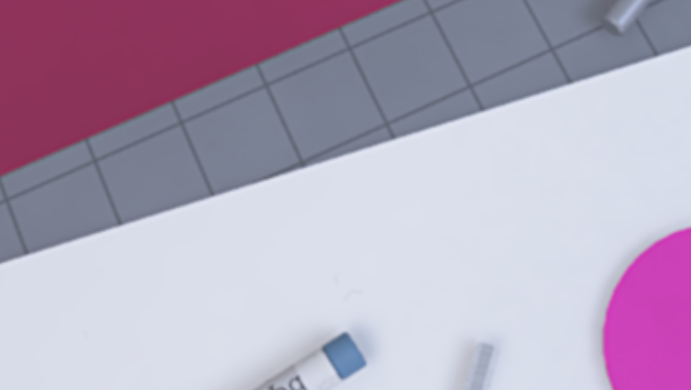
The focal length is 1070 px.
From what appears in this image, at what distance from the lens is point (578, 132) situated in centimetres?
44.9

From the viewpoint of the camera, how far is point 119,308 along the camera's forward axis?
17.79 inches

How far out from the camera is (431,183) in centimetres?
45.1

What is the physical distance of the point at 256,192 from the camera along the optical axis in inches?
18.10

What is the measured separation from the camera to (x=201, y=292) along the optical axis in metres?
0.449

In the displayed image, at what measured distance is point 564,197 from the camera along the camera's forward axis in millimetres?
441

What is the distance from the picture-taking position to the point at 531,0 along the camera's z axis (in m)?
0.473
